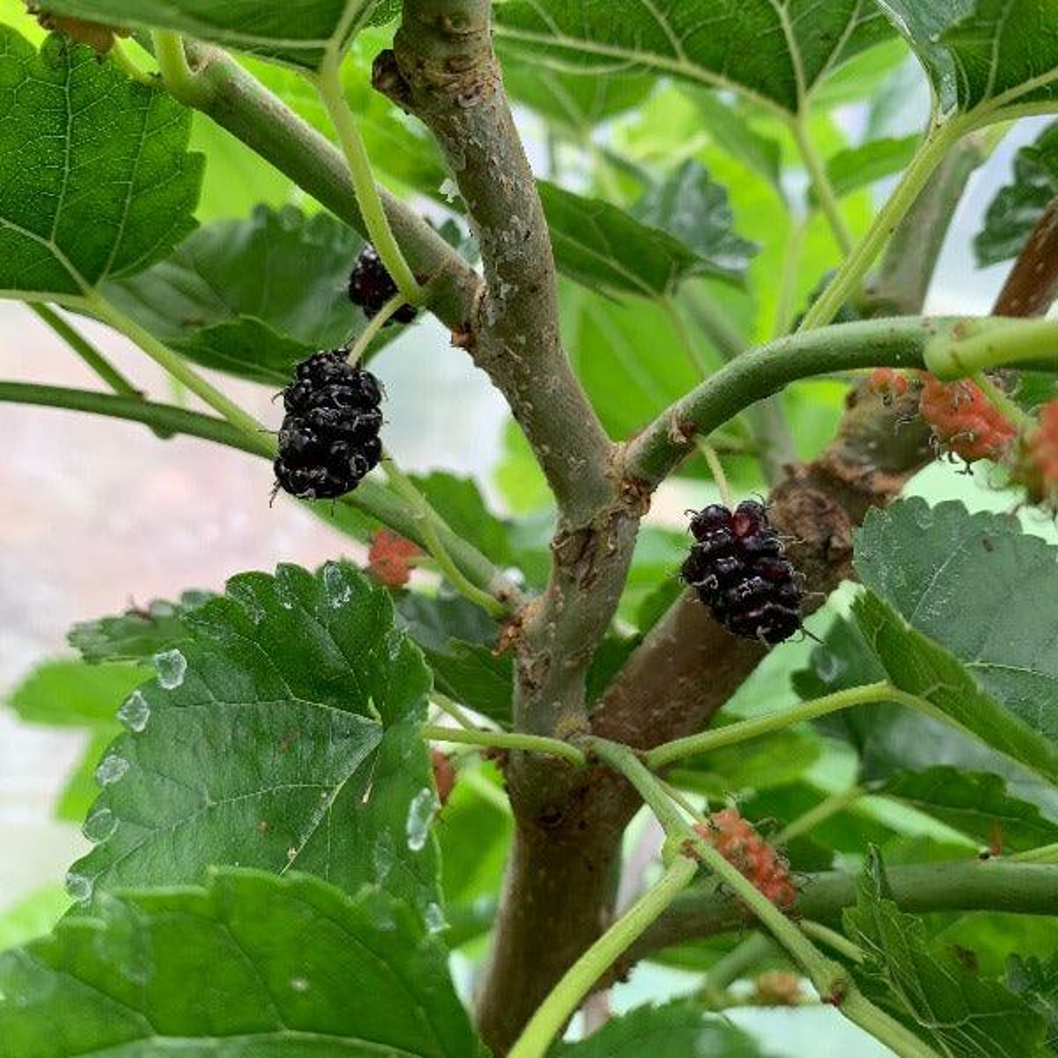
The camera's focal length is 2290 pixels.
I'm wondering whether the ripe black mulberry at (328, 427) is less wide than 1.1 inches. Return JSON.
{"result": true}
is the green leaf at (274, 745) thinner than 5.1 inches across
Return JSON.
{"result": true}
